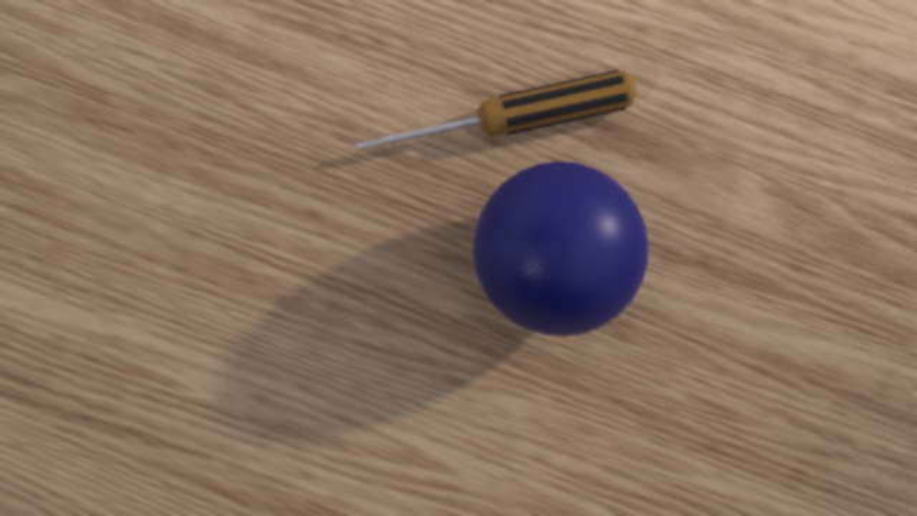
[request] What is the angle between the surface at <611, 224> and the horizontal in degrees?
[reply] 30°
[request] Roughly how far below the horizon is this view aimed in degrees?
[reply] 87°
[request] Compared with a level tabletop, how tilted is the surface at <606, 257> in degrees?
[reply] 24°
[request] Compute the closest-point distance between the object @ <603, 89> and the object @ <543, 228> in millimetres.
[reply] 24 millimeters
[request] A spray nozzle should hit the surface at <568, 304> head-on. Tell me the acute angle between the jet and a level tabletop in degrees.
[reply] 50°
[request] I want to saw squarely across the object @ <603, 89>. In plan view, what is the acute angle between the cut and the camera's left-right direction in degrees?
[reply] 77°
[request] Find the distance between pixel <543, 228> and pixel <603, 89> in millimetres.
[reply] 84 millimeters
